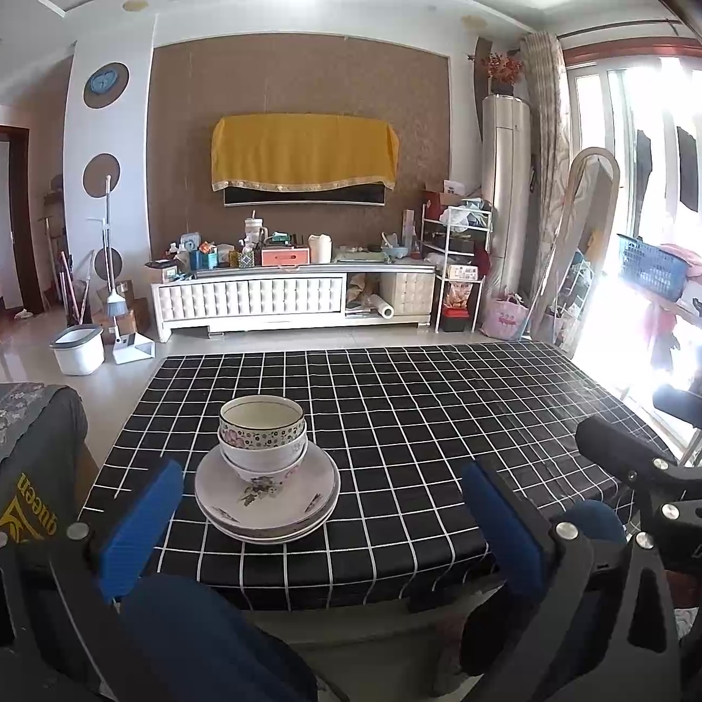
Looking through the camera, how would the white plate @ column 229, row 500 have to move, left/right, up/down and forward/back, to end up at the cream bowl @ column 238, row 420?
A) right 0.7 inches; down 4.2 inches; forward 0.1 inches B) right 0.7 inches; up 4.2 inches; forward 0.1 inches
B
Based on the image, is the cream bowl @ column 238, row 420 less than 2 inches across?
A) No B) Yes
A
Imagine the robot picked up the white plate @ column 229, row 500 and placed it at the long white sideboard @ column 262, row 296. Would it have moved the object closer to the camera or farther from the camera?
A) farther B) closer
A
